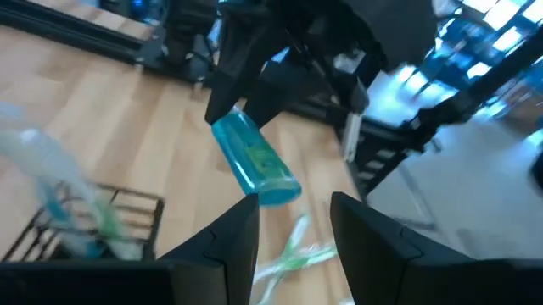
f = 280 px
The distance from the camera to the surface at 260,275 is 11.2 inches.
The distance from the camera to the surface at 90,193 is 5.9 inches.
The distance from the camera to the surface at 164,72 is 19.4 inches.
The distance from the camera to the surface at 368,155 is 27.1 inches.
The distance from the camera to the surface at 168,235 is 11.9 inches.
